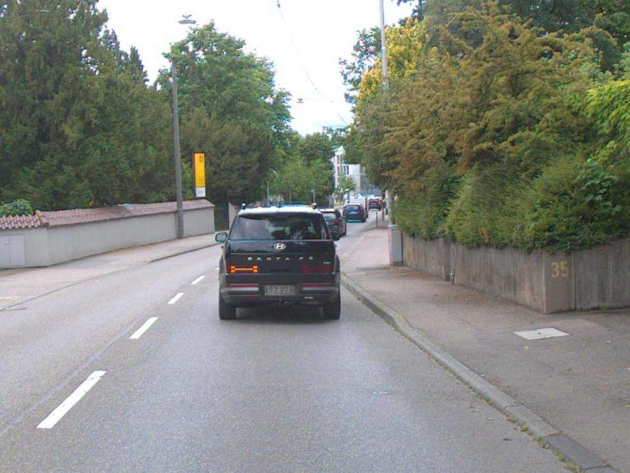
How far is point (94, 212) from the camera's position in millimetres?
43038

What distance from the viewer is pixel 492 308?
50.9ft

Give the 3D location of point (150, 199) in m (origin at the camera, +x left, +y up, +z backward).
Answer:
(9.02, 1.92, -57.57)

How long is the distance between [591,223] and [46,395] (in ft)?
27.1

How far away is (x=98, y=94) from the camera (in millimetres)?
43177

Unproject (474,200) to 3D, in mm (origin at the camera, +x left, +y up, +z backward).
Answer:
(-2891, 611, -19143)

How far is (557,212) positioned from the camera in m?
14.6

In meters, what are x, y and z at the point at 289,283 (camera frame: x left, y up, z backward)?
(0.37, -0.65, -15.20)

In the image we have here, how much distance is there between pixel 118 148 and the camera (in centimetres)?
4590

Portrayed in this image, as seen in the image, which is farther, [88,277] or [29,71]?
[29,71]

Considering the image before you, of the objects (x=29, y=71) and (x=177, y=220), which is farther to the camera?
(x=177, y=220)

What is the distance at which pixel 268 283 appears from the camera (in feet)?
49.8

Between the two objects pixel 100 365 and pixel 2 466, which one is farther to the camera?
pixel 100 365

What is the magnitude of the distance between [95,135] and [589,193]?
33943 mm

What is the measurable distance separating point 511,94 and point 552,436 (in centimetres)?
1003

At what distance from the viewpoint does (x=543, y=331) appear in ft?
41.7

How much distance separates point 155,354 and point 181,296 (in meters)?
9.27

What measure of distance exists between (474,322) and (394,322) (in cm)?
156

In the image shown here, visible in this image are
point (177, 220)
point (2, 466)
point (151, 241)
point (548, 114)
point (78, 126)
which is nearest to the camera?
point (2, 466)

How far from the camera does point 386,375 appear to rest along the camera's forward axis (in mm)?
10454

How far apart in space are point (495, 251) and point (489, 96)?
2482 millimetres

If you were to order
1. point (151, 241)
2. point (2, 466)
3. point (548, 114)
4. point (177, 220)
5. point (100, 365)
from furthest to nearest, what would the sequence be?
1. point (177, 220)
2. point (151, 241)
3. point (548, 114)
4. point (100, 365)
5. point (2, 466)

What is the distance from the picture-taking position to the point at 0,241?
35.8 m
